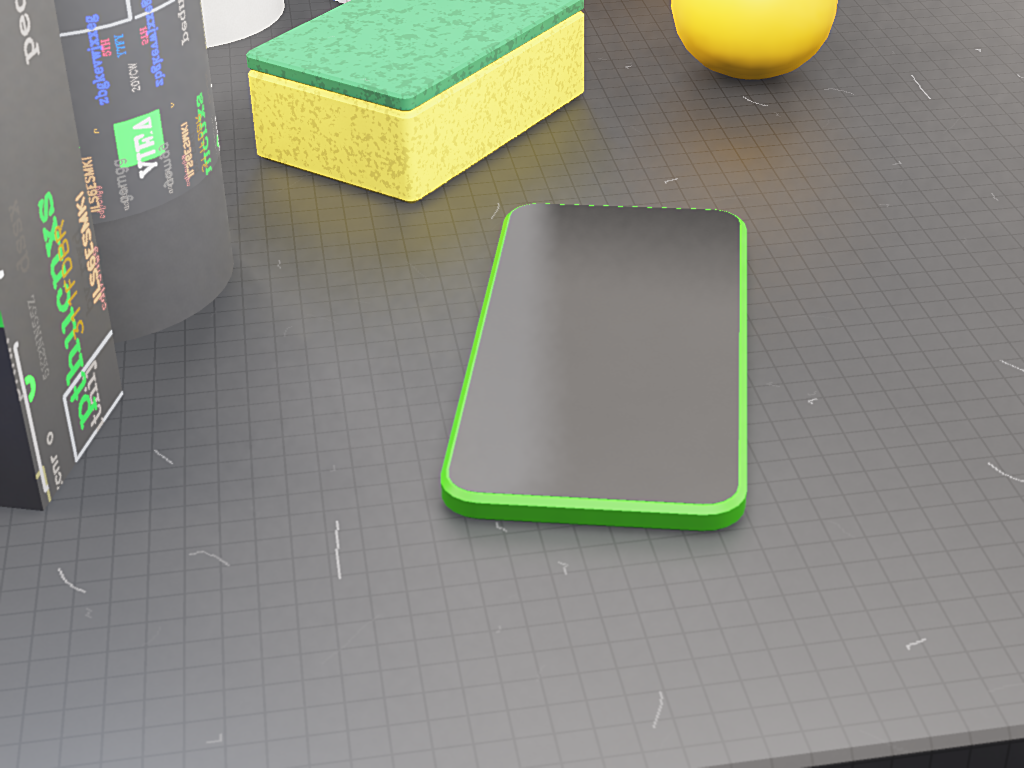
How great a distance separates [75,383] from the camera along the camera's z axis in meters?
0.45

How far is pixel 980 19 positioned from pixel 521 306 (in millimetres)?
306

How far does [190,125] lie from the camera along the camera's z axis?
49.5cm

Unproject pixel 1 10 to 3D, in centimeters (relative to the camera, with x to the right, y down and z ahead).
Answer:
(-11.8, -8.6, 39.3)

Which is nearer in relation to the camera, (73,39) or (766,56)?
(73,39)

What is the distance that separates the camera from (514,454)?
0.44 m

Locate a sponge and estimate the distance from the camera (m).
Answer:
[412, 87], 0.561 m

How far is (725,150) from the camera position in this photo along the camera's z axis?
1.996 feet

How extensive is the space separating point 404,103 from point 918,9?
0.27 metres

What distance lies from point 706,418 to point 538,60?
0.21 m

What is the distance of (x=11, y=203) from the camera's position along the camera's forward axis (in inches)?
16.00

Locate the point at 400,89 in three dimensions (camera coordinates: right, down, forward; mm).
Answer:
(-37, -97, 560)

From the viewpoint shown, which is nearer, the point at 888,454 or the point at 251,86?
the point at 888,454

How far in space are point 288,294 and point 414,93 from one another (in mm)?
82

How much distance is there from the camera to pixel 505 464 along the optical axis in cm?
43.9

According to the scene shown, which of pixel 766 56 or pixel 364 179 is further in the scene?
pixel 766 56

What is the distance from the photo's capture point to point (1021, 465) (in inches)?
17.62

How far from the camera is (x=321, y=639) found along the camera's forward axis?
397mm
